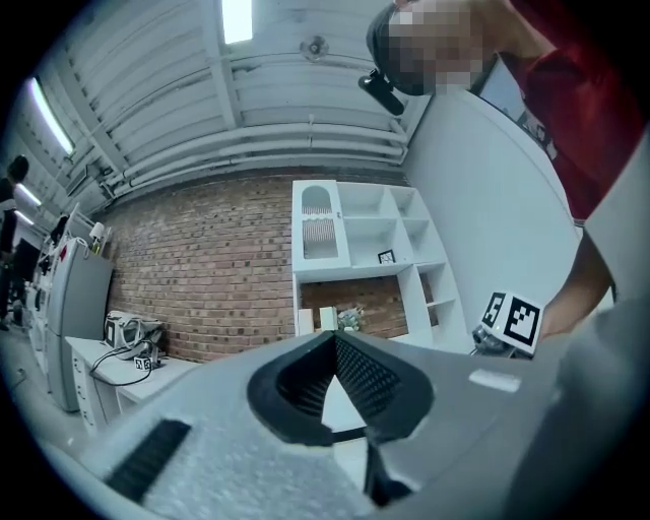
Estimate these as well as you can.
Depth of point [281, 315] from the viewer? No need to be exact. Roughly 0.95 metres.
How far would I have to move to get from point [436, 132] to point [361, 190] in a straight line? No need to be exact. Roughly 1.08 metres.
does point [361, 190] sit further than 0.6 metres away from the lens Yes.
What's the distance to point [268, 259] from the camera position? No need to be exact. Roughly 1.08 metres.
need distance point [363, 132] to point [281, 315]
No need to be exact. Roughly 1.68 metres.
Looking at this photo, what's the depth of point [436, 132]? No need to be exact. Roughly 1.05 metres.
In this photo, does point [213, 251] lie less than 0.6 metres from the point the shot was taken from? No.
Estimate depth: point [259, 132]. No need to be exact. Roughly 1.06 metres.
